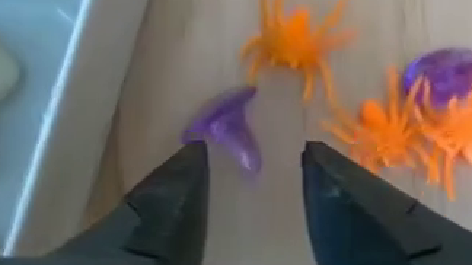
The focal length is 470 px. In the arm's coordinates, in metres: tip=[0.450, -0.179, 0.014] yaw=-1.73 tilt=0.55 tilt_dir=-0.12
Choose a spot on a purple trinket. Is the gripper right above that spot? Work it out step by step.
Purple trinket: pixel (229, 127)
Spot straight below the gripper: (256, 168)
Gap right in the image ≈ -0.008 m
Gap up in the image ≈ 0.011 m
Image right, in the arm's axes = (cos(yaw), sin(yaw)) = (cos(-1.73), sin(-1.73)) = (-0.159, -0.987)
Image up, in the arm's axes = (-sin(yaw), cos(yaw)) = (0.987, -0.159)
Move = gap right · image right + gap up · image up = -0.008 · (-0.159, -0.987) + 0.011 · (0.987, -0.159) = (0.012, 0.006) m
Goal = tip + move = (0.450, -0.179) + (0.012, 0.006) = (0.462, -0.173) m
Length of the move = √(0.012² + 0.006²) = 0.013 m
Lined up (within 0.02 m)? 0.013 < 0.02, so yes
